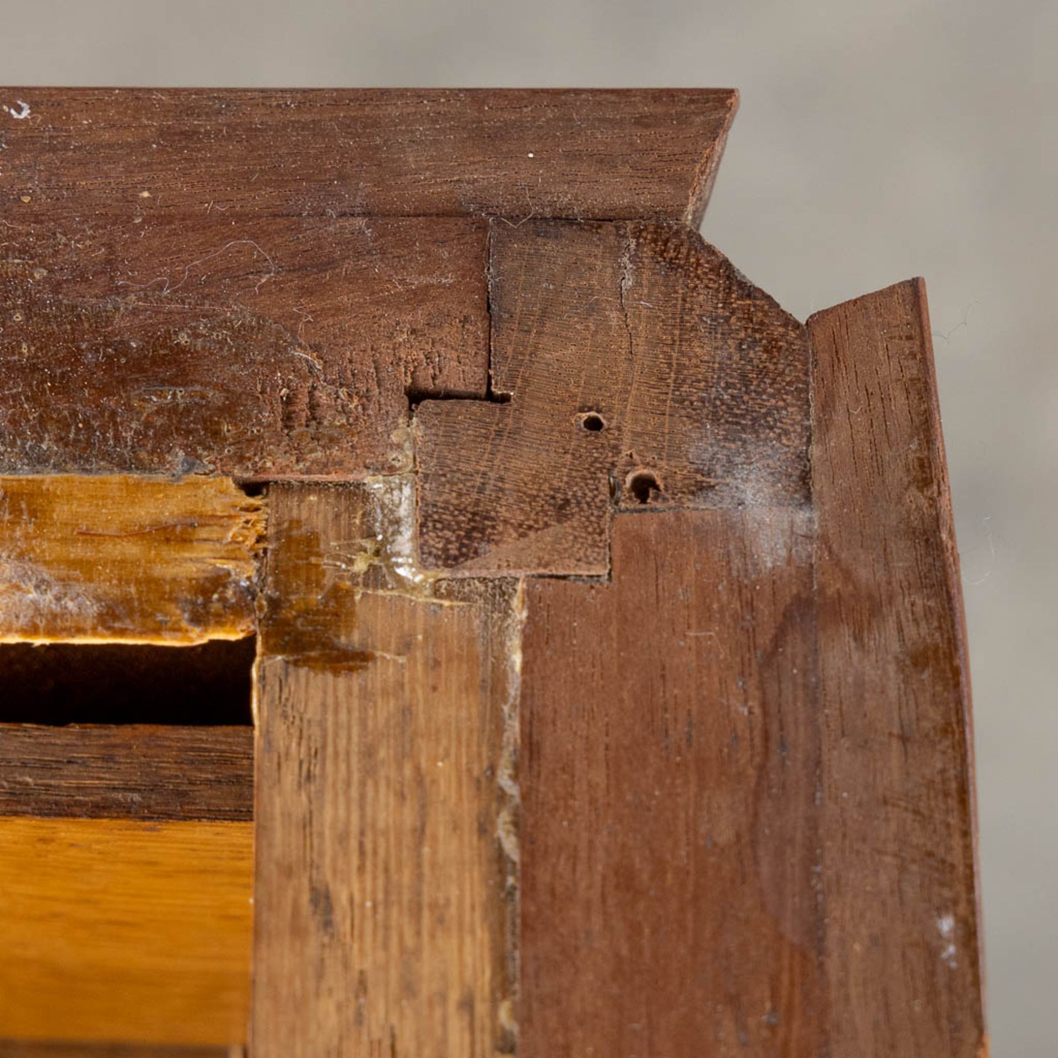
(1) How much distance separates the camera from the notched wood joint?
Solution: Its depth is about 0.162 m.
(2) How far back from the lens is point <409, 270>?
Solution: Approximately 0.164 m.
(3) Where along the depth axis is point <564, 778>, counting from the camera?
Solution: Close to 0.155 m.
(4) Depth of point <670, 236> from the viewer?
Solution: I'd estimate 0.165 m.
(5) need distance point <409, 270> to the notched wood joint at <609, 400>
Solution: My estimate is 0.026 m.
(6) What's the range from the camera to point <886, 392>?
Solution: 0.162 m from the camera.
